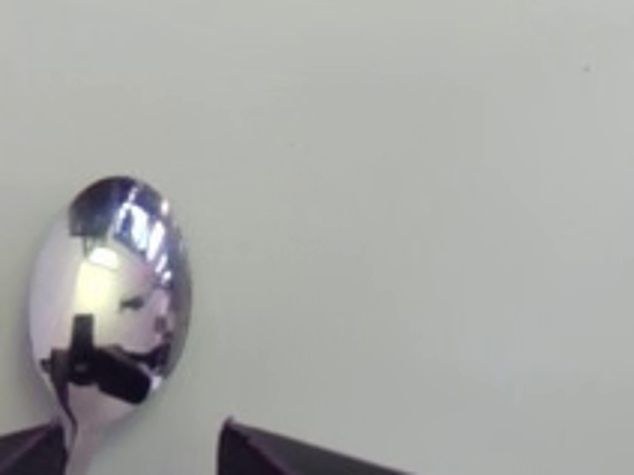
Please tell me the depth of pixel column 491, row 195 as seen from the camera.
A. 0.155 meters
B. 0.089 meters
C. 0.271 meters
A
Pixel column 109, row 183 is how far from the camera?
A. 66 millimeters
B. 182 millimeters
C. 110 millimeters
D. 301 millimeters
C
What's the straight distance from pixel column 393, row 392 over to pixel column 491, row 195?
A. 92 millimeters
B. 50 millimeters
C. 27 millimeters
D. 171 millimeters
B
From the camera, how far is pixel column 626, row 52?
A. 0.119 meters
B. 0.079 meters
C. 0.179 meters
C
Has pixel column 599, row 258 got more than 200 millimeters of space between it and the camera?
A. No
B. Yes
A
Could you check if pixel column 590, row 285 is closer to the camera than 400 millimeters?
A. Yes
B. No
A
